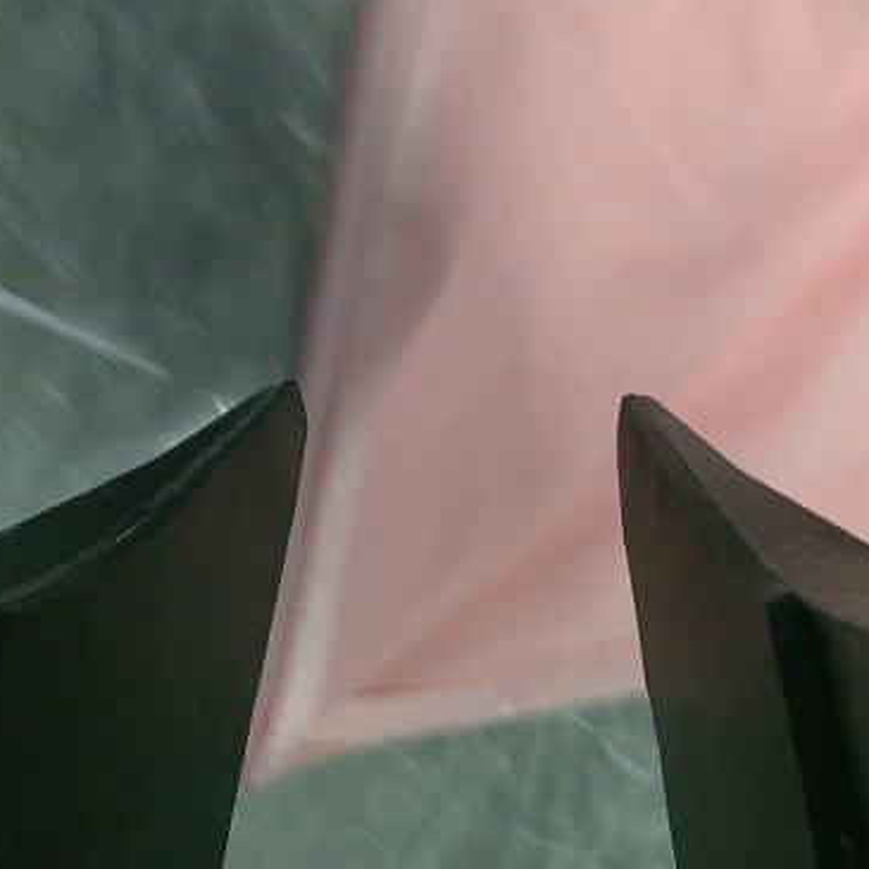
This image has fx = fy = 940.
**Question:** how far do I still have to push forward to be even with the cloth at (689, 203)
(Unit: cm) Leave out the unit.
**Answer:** 8.3

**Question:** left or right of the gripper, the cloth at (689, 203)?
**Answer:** right

